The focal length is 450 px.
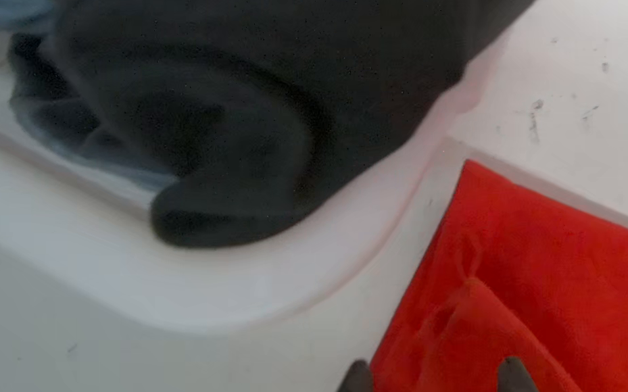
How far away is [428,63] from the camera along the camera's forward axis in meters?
0.072

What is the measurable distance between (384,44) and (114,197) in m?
0.064

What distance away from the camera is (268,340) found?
0.624 ft

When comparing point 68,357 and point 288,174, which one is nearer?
point 288,174

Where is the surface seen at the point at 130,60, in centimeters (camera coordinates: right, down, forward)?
(-2.8, -2.1, 8.0)

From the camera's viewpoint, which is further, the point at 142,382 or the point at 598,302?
the point at 142,382

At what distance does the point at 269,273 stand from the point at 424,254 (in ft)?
0.374

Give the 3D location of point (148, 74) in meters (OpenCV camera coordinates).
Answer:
(-0.025, -0.019, 0.079)

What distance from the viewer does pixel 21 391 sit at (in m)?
0.206

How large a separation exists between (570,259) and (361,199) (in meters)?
0.121

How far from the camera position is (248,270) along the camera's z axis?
0.288ft

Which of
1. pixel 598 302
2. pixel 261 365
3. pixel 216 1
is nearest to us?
pixel 216 1

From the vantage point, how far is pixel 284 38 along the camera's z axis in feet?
0.234

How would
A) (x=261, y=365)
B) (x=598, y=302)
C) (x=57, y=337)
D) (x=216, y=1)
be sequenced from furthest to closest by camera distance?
(x=57, y=337) > (x=261, y=365) > (x=598, y=302) > (x=216, y=1)

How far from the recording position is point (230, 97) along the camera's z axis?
0.078 metres

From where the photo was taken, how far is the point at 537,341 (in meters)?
0.156

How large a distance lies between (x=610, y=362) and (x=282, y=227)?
13.6cm

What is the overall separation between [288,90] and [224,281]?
0.034m

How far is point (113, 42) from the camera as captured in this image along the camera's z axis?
7.9 centimetres

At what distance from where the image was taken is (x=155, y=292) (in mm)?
91

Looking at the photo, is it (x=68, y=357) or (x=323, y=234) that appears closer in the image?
(x=323, y=234)

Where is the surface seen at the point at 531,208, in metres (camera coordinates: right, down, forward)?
(0.090, 0.005, 0.176)

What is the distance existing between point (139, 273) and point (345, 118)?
0.045m
